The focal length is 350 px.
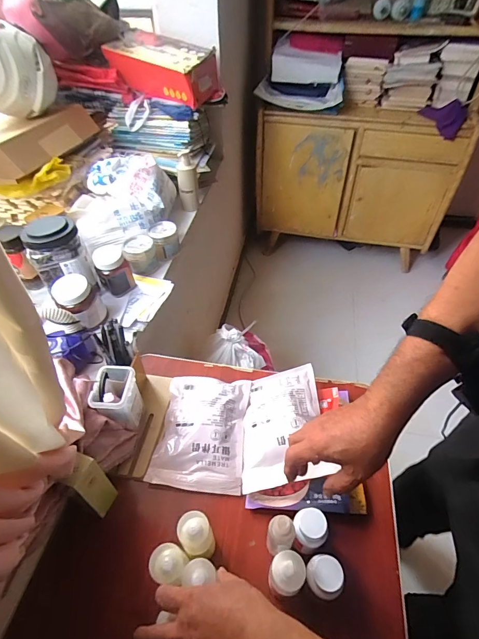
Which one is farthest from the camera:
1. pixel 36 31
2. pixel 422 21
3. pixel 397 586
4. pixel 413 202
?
pixel 413 202

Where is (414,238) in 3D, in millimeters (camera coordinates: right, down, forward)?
(988, -460, 1981)

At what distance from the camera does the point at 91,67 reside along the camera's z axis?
111.1cm

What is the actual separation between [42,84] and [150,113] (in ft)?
1.066

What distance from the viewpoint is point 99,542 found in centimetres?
65.1

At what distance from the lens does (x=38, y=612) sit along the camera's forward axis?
1.892 ft

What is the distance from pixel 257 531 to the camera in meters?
0.567

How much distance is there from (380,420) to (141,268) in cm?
73.8

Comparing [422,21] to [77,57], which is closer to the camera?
[77,57]

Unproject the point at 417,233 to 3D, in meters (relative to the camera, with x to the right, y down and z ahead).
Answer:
(0.996, -0.481, 1.960)

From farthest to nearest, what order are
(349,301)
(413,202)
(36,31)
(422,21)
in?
(349,301)
(413,202)
(422,21)
(36,31)

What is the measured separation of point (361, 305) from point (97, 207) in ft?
5.648

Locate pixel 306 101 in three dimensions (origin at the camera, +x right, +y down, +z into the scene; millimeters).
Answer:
(312, -1013, 1630)

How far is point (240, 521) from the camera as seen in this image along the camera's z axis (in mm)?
581

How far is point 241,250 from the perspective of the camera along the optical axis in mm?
2089

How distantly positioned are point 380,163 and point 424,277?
0.816 metres

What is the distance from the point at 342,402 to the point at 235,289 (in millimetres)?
1570

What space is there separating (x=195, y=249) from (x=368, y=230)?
97.1cm

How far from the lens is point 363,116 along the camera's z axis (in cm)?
167.4

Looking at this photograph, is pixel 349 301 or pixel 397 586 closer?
pixel 397 586

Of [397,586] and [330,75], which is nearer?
[397,586]

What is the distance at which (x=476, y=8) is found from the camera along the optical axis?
144.3cm

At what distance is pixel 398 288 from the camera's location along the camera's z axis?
2214 millimetres
